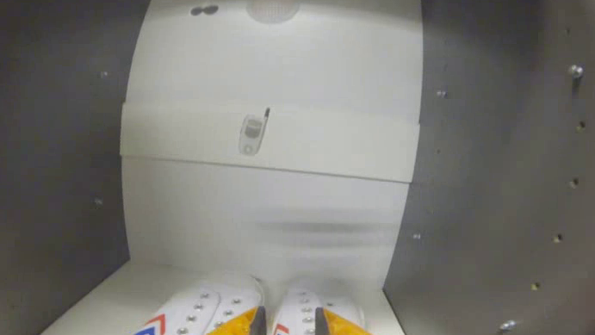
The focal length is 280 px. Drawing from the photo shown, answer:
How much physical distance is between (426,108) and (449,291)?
20.3cm

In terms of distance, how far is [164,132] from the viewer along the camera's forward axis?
0.293m

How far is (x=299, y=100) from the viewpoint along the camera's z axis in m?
0.290

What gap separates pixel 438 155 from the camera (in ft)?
0.766

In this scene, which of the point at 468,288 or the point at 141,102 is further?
the point at 141,102

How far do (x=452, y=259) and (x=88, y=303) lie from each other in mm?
353

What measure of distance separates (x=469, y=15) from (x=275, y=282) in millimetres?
381

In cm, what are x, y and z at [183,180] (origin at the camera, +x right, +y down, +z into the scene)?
(-12.7, 1.4, 29.8)

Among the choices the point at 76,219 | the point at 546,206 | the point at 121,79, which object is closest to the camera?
the point at 546,206

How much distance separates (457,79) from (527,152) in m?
0.116

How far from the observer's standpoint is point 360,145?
0.291 m

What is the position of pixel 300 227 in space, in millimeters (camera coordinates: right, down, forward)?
(3, 75, 302)

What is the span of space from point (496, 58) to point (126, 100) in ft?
1.216

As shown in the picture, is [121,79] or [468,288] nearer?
[468,288]

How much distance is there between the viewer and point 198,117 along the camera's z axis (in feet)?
0.956

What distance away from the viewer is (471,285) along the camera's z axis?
5.71 inches

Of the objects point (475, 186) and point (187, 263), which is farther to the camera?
point (187, 263)

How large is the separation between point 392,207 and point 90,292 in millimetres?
362

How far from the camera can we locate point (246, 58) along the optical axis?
0.288 metres

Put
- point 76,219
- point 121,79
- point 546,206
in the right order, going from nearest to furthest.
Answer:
point 546,206
point 76,219
point 121,79

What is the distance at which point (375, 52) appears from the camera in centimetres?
28.4

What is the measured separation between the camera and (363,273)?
1.008 feet

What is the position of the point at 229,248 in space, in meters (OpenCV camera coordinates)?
(-0.080, 0.106, 0.307)
